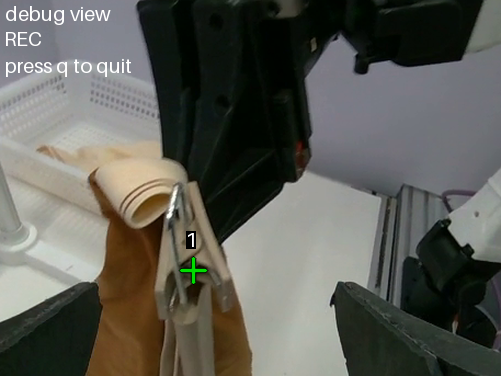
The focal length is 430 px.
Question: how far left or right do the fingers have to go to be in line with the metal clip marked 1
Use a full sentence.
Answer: Lining my fingers up with the metal clip marked 1 takes a sideways move of 0.4 in to the left.

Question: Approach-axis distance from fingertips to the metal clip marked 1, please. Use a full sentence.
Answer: Projected onto the approach axis, the distance from the fingertips to the metal clip marked 1 comes to 0.5 in.

